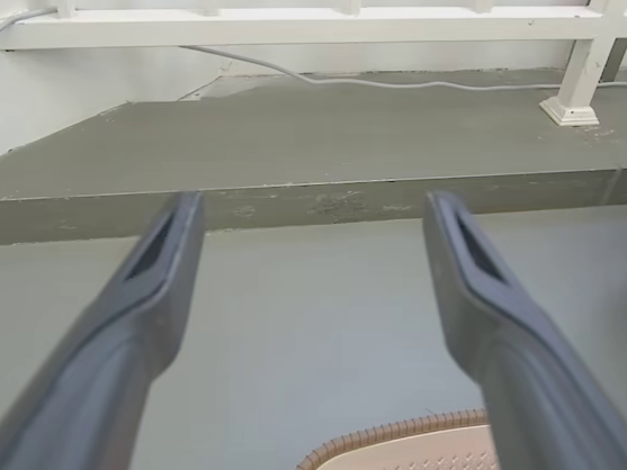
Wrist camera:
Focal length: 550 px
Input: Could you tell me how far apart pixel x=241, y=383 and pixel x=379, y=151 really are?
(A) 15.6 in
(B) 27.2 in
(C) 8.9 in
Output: (A)
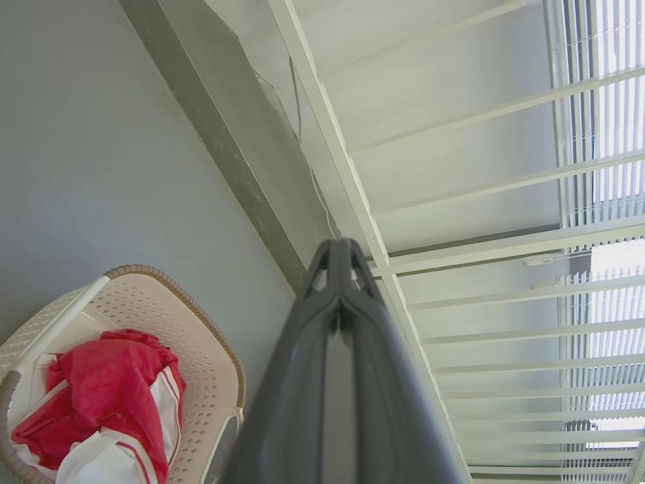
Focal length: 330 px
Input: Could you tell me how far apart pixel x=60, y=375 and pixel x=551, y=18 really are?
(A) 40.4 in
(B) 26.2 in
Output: (A)
